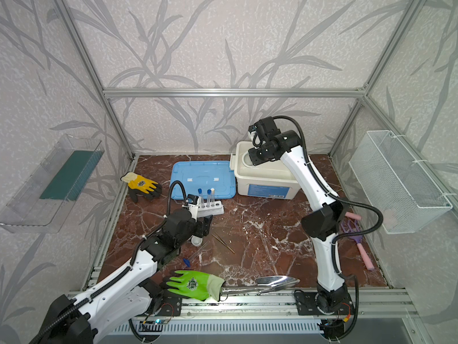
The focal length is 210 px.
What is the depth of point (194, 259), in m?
0.86
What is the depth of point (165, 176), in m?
1.14
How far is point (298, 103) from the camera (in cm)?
105.2
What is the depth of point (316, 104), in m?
1.06
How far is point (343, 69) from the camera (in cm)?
91.8
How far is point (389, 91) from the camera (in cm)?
86.4
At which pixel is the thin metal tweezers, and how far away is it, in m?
(221, 240), 0.903 m
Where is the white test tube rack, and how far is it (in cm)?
(211, 208), 97.2 cm
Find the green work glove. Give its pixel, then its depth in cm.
(202, 286), 78.6 cm
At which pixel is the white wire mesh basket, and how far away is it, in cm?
(401, 194), 65.2 cm
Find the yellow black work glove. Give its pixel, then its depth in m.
(138, 186), 1.067 m
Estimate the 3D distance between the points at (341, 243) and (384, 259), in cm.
18.4
